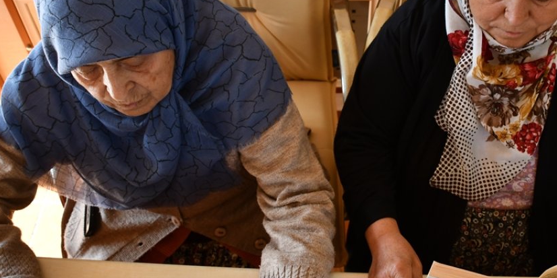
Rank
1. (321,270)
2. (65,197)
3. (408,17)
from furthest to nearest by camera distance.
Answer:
(65,197) > (408,17) > (321,270)

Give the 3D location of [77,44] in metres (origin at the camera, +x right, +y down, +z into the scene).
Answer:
(-0.29, -0.14, 0.97)

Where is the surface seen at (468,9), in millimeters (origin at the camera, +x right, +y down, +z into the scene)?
(363, -247, 1226)

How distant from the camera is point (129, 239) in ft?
4.68

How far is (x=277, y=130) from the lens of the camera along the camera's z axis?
3.97ft

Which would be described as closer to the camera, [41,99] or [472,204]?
[41,99]

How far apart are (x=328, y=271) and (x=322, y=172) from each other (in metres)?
0.20

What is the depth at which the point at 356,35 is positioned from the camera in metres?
2.24

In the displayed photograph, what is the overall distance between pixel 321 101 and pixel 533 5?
0.67m

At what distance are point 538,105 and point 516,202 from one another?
0.22m

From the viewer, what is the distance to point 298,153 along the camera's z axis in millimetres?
1229

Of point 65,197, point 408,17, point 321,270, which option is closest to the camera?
point 321,270

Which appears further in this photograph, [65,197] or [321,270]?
[65,197]

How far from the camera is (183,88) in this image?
47.3 inches

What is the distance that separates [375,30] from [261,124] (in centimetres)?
55

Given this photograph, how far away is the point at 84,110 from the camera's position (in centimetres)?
122

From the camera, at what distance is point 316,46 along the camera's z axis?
1.64 m

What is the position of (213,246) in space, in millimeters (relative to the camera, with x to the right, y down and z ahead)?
(-142, 236, 1486)

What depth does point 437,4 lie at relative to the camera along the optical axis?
1.32 m

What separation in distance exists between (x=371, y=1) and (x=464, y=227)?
0.89m

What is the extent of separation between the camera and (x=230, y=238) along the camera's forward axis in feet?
4.72

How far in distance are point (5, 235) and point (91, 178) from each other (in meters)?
0.19

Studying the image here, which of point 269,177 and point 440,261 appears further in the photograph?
point 440,261
